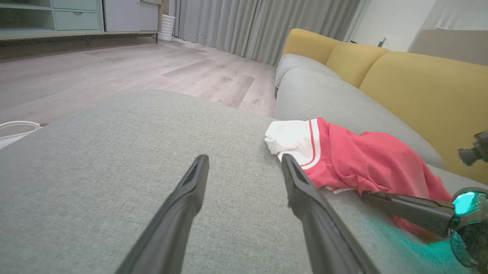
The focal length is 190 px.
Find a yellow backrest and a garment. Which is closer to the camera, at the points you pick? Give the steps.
Yellow backrest: at (431, 88), depth ~ 82.2 cm
Garment: at (366, 162), depth ~ 23.2 cm
Compare the depths: 23.2 < 82.2
Closer to the camera: garment
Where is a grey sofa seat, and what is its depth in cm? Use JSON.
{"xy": [315, 95], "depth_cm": 79.2}
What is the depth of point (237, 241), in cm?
16.5
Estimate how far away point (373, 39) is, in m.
2.070
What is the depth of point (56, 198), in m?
0.160
